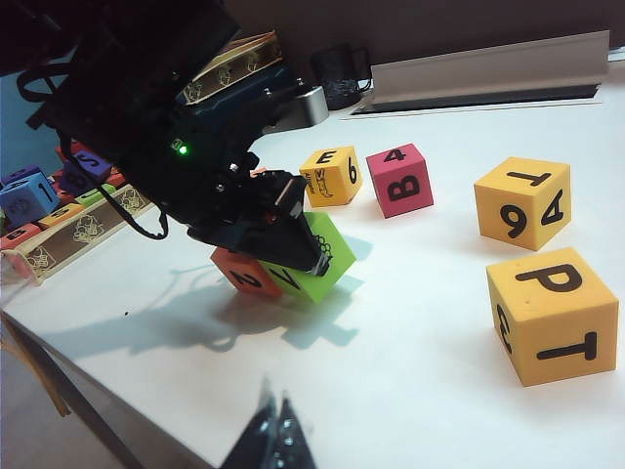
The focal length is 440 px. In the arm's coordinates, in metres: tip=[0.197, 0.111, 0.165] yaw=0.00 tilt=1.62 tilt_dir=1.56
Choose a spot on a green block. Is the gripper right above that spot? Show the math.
Green block: at (300, 283)
Going straight down, the gripper lands: below the picture
Gap right in the picture: about -0.040 m
Gap up in the picture: about 0.208 m
Picture right, in the arm's axes = (cos(yaw), sin(yaw)) = (cos(0.00), sin(0.00)) = (1.000, 0.000)
Picture up, in the arm's axes = (-sin(yaw), cos(yaw)) = (0.000, 1.000)
Move = gap right * picture right + gap up * picture up = -0.040 * (1.000, 0.000) + 0.208 * (0.000, 1.000) = (-0.040, 0.208) m
New position = tip + move = (0.197, 0.111) + (-0.040, 0.208) = (0.157, 0.319) m
Distance to move = sqrt((-0.040)^2 + 0.208^2) = 0.212 m
Lined up (within 0.02 m)? 0.212 >= 0.02, so no
